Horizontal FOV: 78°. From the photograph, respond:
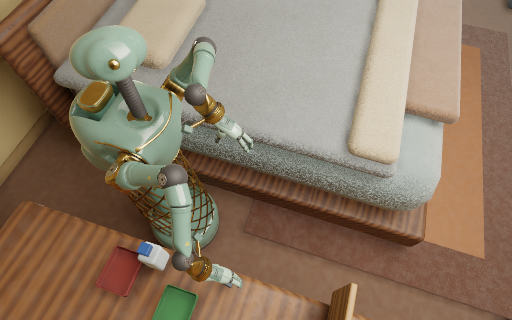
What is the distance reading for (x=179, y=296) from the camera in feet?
3.422

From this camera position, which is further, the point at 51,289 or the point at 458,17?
the point at 458,17

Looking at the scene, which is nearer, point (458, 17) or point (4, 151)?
point (458, 17)

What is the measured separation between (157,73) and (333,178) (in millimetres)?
1058

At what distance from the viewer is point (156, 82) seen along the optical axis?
1.633 meters

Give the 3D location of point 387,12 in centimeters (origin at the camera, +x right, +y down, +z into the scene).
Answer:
(75.3, -84.4, 182.2)

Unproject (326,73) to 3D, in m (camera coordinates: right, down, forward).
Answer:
(0.373, -0.458, 1.685)

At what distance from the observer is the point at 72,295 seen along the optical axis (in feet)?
3.416

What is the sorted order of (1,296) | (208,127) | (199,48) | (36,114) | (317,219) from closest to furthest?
(199,48) → (1,296) → (208,127) → (317,219) → (36,114)

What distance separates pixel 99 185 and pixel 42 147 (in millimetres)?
554

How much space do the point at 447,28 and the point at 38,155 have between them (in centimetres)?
277.6

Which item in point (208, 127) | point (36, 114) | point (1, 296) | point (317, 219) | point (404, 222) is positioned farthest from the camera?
point (36, 114)

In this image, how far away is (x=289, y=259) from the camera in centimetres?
193.7

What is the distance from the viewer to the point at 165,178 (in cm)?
78.2

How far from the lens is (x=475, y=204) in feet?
6.893

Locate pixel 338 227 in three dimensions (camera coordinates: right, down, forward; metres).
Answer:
(0.521, 0.426, 2.011)

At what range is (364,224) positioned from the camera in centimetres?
180.8

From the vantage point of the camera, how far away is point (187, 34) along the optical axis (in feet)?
5.917

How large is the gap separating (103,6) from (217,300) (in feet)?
5.830

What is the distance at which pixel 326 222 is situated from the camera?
6.644 ft

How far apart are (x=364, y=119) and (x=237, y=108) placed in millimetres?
602

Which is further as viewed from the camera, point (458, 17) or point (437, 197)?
point (437, 197)

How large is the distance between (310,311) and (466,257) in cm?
143.2
